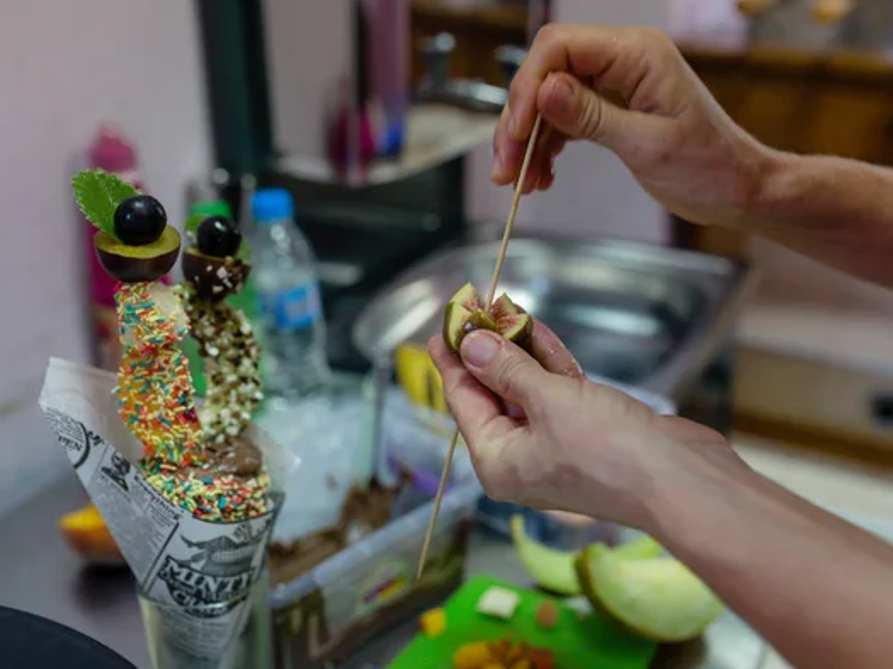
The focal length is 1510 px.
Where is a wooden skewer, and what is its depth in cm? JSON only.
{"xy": [490, 300], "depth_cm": 89.6}
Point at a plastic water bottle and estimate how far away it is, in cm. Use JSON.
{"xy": [288, 300], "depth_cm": 126.4}
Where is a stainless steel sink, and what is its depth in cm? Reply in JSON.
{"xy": [582, 302], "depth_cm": 163.9}
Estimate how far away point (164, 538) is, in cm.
84.0
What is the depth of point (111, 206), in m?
0.817
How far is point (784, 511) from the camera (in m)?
0.758
